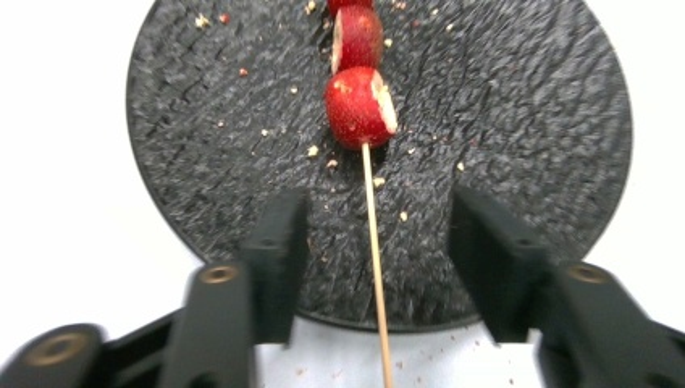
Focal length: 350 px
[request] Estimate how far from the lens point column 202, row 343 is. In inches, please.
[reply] 2.1 inches
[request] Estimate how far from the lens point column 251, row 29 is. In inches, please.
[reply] 6.3 inches
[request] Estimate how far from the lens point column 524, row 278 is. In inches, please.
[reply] 2.8 inches
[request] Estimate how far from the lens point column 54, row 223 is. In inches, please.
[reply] 5.5 inches
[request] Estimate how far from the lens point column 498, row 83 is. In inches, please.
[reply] 6.3 inches
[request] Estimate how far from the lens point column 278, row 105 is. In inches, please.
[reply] 5.9 inches
